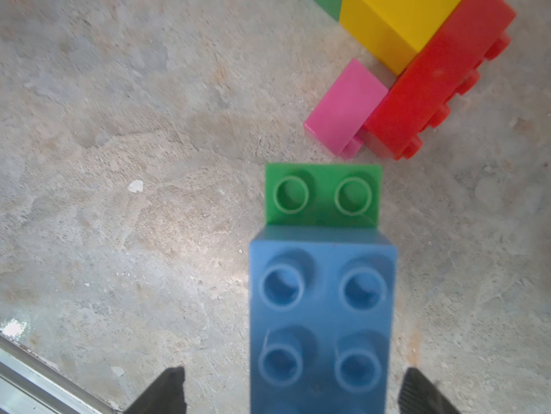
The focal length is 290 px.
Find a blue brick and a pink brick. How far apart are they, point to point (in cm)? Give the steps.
Blue brick: pixel (323, 272), depth ~ 6.1 cm
Pink brick: pixel (351, 100), depth ~ 11.8 cm
Difference across the image ~ 5.8 cm
Depth difference = 11.8 - 6.1 = 5.7 cm
Distance = sqrt(difference across the image**2 + depth difference**2) = sqrt(5.8**2 + 5.7**2) = 8.1 cm
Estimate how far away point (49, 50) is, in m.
0.160
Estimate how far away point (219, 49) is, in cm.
15.1
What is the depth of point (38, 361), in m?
0.187
